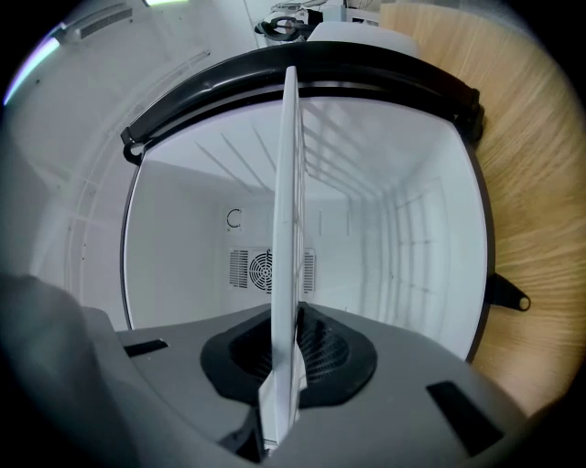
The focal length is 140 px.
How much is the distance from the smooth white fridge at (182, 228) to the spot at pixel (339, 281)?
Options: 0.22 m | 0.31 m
0.31 m
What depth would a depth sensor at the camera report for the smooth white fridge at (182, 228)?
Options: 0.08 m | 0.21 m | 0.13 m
0.21 m
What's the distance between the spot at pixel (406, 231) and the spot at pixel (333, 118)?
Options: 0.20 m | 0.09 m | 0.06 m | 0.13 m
0.20 m
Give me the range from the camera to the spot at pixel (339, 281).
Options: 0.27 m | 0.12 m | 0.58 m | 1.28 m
0.27 m
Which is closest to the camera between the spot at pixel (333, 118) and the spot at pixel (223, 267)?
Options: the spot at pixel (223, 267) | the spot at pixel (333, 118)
the spot at pixel (333, 118)
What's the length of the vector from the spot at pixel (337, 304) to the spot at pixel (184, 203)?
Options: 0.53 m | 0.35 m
0.35 m
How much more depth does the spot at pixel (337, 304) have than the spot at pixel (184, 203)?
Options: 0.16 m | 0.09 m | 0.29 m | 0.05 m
0.05 m
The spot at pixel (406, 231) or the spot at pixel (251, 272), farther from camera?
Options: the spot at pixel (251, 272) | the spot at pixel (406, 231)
the spot at pixel (251, 272)
